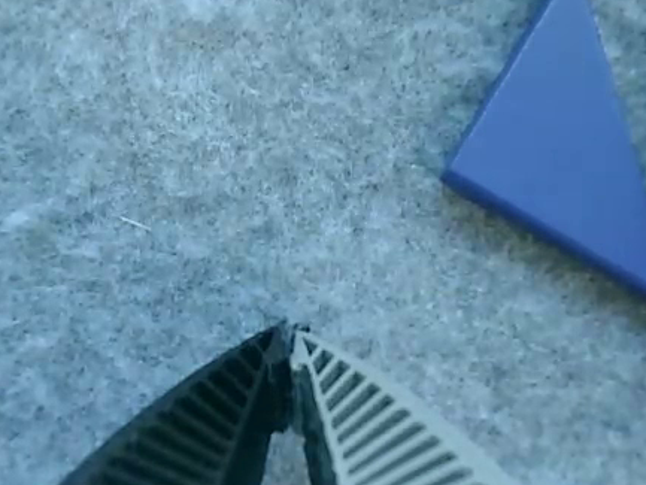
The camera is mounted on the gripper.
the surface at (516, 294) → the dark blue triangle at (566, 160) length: 2.7 centimeters
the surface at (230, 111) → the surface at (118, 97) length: 2.3 centimeters
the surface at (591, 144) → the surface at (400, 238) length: 3.8 centimeters
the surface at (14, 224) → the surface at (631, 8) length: 12.9 centimeters
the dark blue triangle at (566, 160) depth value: 12.1 centimeters
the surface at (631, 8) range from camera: 13.2 centimeters
